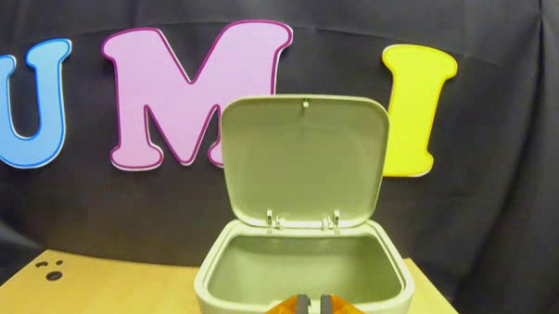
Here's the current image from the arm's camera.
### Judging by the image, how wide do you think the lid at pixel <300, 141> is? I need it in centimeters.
Approximately 19.1 cm

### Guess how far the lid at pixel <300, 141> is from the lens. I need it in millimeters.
Approximately 333 mm

